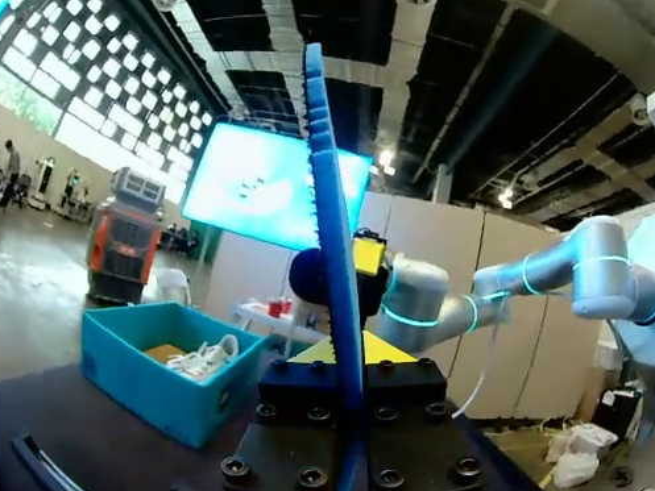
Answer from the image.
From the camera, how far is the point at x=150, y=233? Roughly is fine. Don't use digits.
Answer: Two hundred seventy-five centimetres.
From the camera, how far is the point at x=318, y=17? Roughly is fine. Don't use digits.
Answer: Three hundred fifty-five centimetres.
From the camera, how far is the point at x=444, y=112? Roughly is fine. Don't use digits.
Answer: Five hundred one centimetres.
